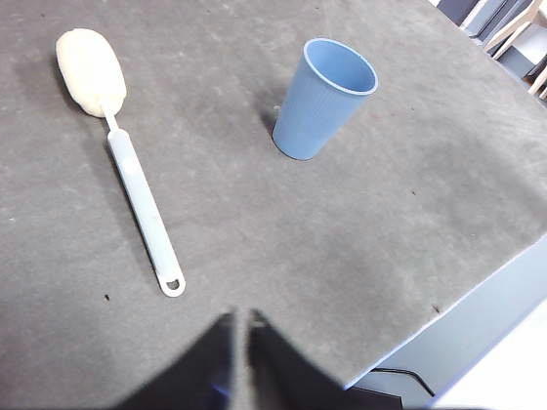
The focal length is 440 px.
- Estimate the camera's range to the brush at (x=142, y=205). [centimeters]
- Around 37.6 centimeters.
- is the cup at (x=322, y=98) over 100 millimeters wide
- No.
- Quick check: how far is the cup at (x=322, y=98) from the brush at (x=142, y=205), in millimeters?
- Around 204 millimeters.
